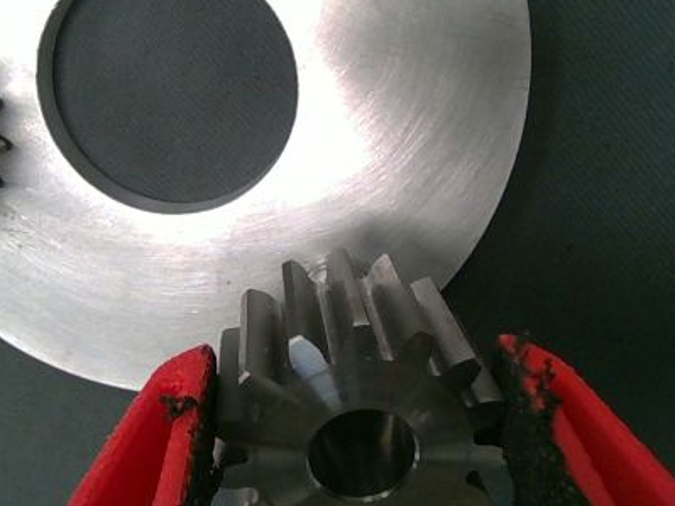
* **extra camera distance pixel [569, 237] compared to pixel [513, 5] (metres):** 0.023
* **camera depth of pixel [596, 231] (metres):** 0.140
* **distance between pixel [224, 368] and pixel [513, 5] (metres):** 0.082
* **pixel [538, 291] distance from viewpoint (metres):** 0.144
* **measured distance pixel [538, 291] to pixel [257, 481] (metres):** 0.080
